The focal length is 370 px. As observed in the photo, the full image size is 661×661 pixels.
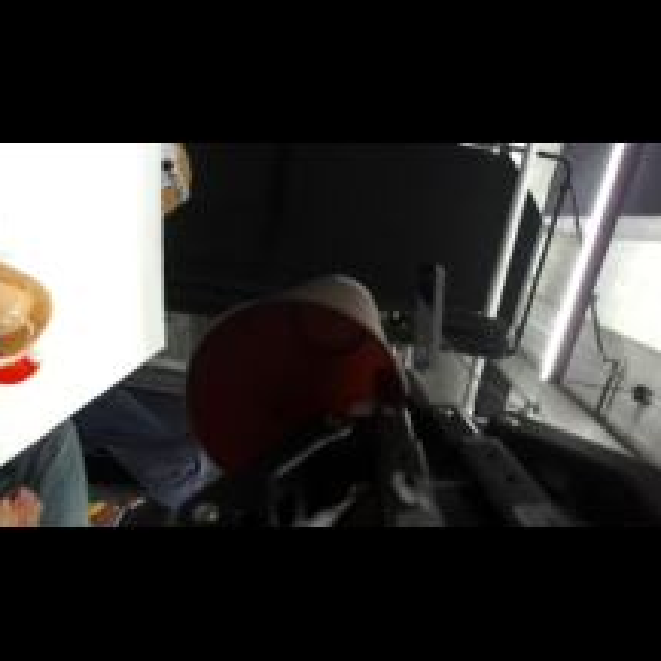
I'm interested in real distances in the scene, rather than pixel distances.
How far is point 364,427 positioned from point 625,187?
3203mm

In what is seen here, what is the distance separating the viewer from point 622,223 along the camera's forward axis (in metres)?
2.606

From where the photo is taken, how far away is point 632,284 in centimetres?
254.8

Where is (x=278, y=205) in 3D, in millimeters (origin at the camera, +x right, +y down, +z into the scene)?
(-160, -386, 1149)

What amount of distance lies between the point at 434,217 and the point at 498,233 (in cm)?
21.5

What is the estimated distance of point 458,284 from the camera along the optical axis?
1.207m

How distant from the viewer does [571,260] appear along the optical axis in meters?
2.837

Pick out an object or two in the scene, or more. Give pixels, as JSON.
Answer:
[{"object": "brown cup", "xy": [284, 382]}]

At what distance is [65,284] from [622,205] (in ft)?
10.389

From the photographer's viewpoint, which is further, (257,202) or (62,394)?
(257,202)

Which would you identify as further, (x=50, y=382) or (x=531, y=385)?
(x=531, y=385)

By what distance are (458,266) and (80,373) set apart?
1052 mm

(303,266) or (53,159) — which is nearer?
(53,159)

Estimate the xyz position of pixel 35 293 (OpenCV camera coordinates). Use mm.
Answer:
(-336, -41, 422)

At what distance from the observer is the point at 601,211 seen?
2.506 m

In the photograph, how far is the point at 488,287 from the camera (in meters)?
1.212

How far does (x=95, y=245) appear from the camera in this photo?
0.560 m

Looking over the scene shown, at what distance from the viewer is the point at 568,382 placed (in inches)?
118.74
